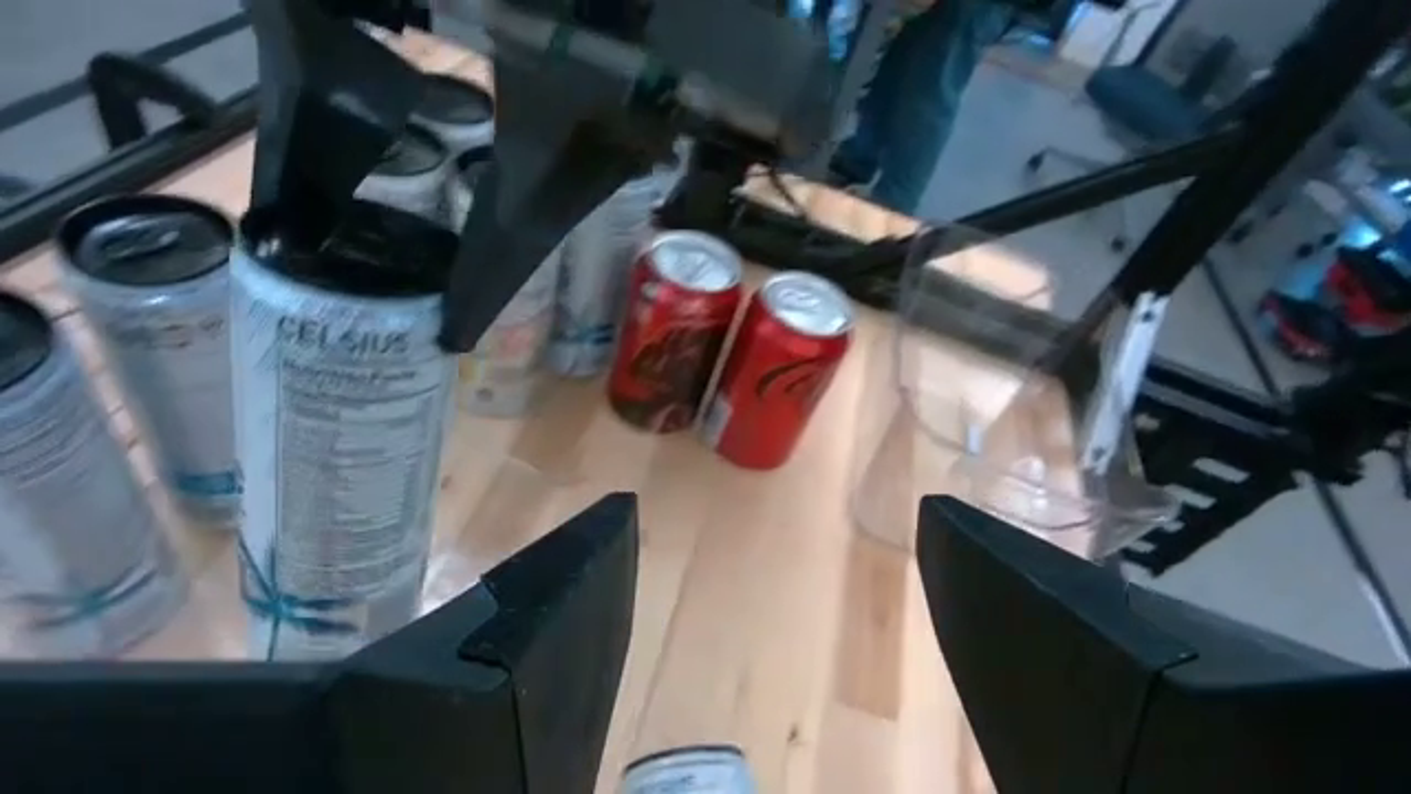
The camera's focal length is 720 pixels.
> If you reflected this image in a mirror held along its side edge, would the reflection show the red can located at [684, 285] to the left or right of the silver-topped can located at [91, 572]?
A: left
B: right
A
> Looking through the back of a transparency of this image, is the red can located at [684, 285] on the right or left of the silver-topped can located at [91, 572]?
A: right
B: left
B
> Would the silver-topped can located at [91, 572] take up more of the picture if it were relocated to the red can located at [684, 285]'s position?
A: no
B: yes
A
> If the photo is trimmed a little at a time from the bottom, which of the red can located at [684, 285] or the silver-topped can located at [91, 572] gets cut off first?
A: the red can
B: the silver-topped can
B
> With y measured downward from the top of the image, whose center has the higher y number, the silver-topped can located at [91, 572] or the red can located at [684, 285]?
A: the red can
B: the silver-topped can
B
